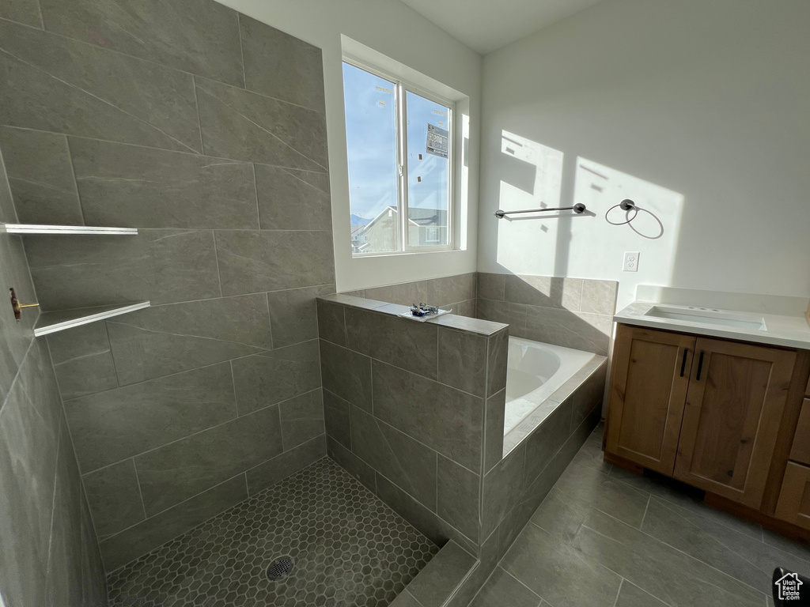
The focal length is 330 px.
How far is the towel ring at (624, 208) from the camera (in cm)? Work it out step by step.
Opposite edges: (605, 212), (638, 212)
Actual size: about 20.9 cm
Size in pixels = 638 - 605 = 33 px
Depth = focal length * actual size / size in pixels = 330 * 20.9 / 33 = 209.0 cm
